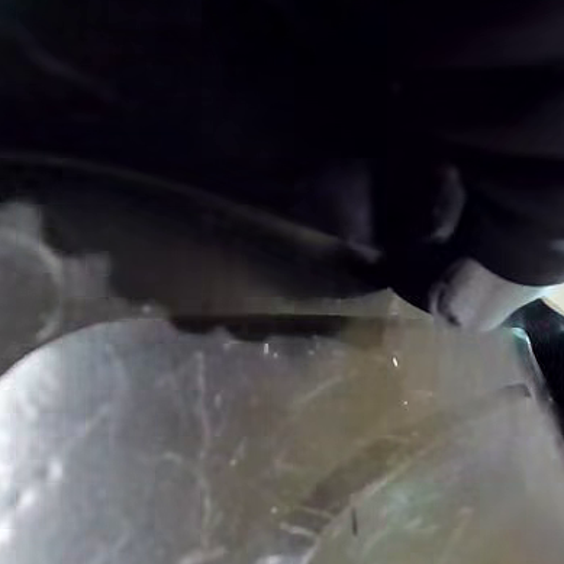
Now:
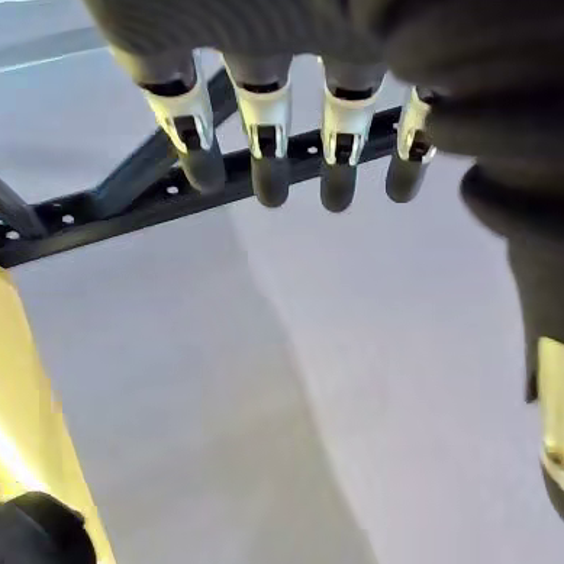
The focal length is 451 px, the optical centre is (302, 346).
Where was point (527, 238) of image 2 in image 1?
on the gripper
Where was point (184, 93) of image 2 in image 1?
moved
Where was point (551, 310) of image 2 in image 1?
on the gripper
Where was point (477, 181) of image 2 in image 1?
on the gripper
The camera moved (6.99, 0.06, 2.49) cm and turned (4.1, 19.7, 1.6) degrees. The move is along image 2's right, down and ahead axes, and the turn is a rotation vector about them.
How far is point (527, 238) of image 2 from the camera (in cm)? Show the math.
In image 1: it moves with the camera, so can't triangulate
Estimated depth ≈ 6.3 cm
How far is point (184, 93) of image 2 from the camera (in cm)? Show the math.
In image 1: it moved, so can't triangulate
Estimated depth ≈ 15.6 cm
